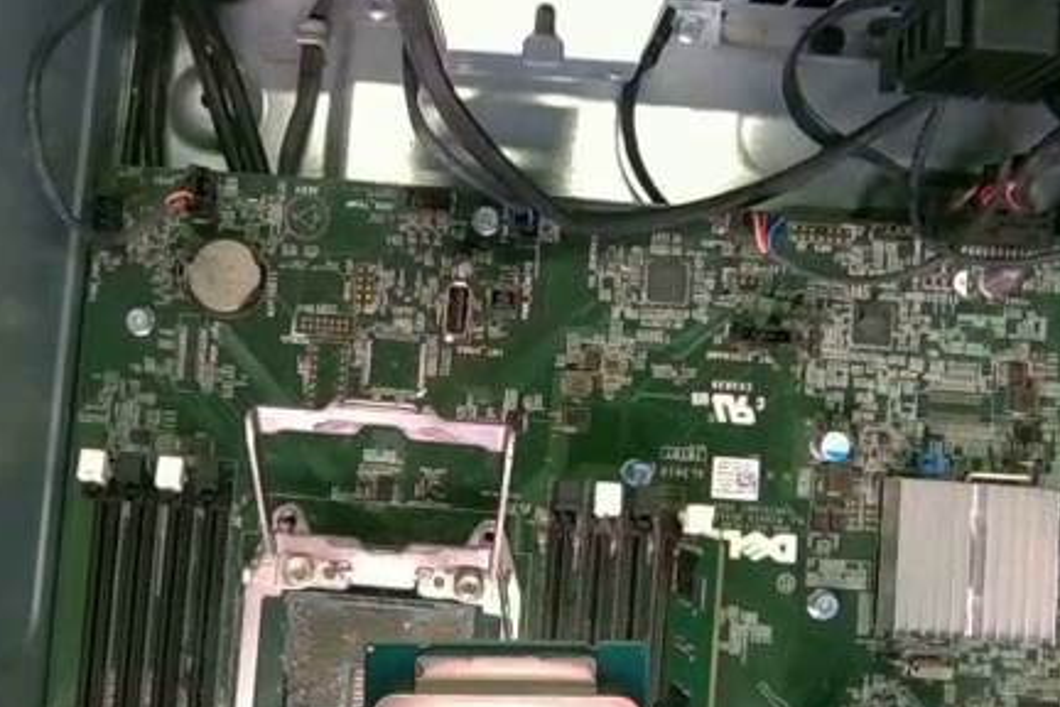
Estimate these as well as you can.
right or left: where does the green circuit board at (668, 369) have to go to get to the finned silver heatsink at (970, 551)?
right
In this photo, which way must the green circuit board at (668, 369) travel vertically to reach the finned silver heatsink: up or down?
down
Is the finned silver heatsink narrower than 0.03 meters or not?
no
